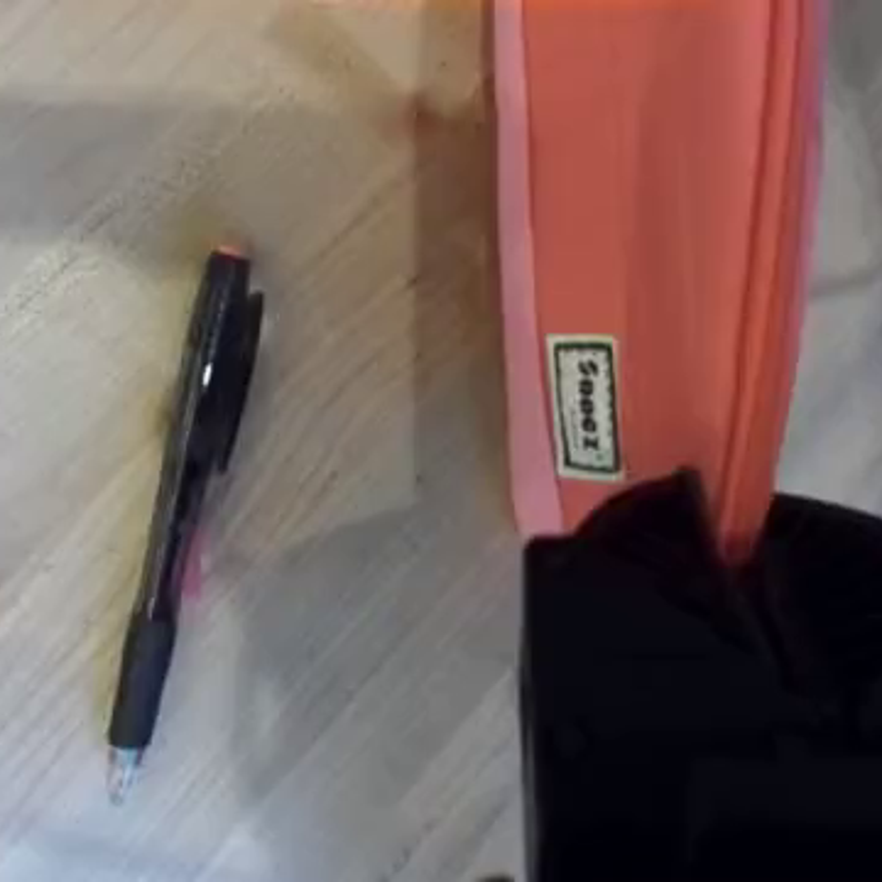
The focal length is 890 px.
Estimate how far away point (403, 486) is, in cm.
25.3
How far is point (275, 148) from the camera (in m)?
0.229
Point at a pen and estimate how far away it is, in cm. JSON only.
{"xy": [182, 520], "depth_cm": 22.6}
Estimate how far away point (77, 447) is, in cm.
22.2
